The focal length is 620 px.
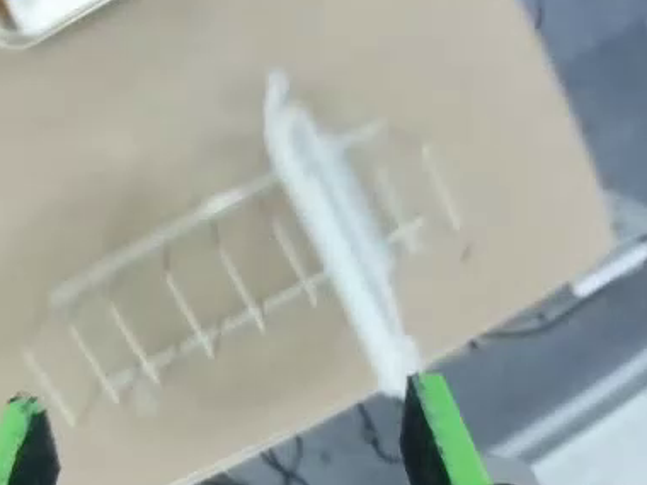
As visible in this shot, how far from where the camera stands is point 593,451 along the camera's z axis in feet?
5.677

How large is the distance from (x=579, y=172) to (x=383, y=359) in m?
0.277

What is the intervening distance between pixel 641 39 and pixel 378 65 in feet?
4.739

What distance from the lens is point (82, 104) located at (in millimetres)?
449

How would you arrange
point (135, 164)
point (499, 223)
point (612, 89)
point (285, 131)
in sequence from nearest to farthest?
point (285, 131), point (135, 164), point (499, 223), point (612, 89)

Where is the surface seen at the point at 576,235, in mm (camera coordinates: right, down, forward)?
(229, -7, 529)

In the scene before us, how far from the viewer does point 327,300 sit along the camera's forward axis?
505 mm

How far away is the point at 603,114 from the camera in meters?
1.561

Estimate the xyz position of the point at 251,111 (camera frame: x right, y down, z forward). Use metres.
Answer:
(-0.055, -0.101, 0.467)

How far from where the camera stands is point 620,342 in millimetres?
1714

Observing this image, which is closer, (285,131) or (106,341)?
(285,131)

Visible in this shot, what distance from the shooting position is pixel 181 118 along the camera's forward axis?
0.461m

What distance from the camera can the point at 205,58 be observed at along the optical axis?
0.455 m

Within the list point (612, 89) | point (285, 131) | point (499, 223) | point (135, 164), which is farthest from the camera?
point (612, 89)

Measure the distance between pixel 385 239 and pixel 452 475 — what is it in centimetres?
40.2

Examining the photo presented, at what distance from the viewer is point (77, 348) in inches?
18.99

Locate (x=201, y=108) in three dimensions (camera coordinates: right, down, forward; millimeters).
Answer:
(-92, -104, 462)

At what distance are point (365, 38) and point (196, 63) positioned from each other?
13.3cm

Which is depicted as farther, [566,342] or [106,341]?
[566,342]

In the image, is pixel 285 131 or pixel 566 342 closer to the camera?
pixel 285 131

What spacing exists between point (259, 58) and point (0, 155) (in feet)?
0.727

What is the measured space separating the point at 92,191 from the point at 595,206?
0.434 metres

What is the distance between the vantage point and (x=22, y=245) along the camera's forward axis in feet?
1.509
